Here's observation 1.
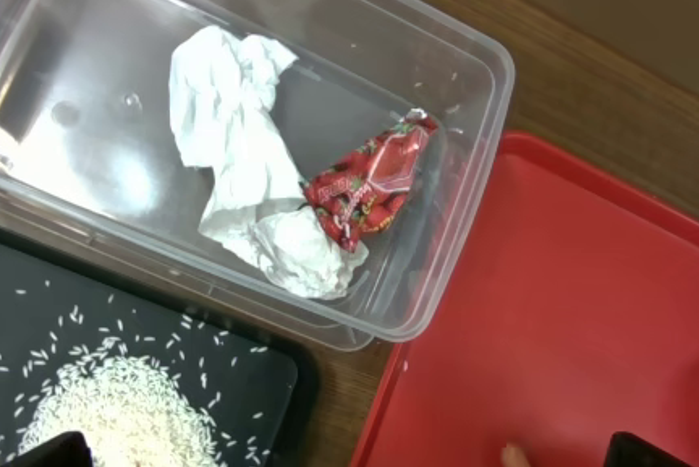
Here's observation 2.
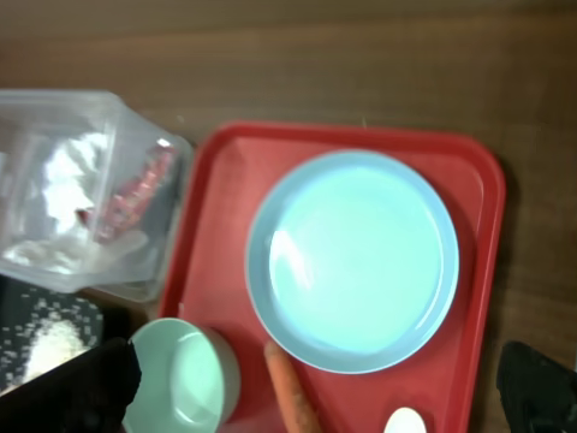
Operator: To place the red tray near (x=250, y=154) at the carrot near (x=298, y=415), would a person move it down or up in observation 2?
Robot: down
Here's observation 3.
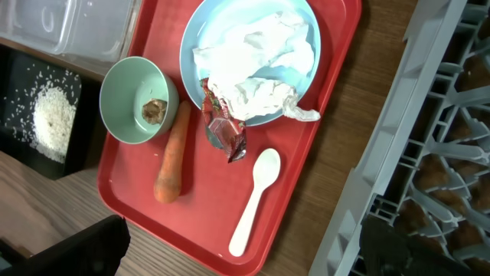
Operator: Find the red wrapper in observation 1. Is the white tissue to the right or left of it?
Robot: left
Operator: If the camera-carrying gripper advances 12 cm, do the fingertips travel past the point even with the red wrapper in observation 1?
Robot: no
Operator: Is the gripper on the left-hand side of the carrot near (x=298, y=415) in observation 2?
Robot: no
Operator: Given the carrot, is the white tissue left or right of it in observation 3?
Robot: right
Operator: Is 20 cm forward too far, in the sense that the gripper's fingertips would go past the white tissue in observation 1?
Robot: no
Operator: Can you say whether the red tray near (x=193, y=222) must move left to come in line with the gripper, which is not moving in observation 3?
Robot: no
